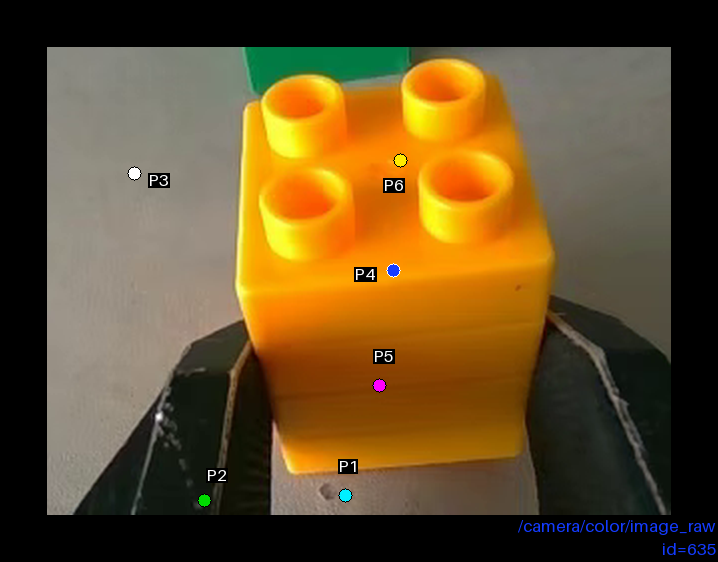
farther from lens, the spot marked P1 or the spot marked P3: the spot marked P3
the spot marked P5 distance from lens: 96 mm
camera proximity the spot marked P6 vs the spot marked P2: the spot marked P2
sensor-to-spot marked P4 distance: 82 mm
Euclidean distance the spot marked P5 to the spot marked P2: 35 mm
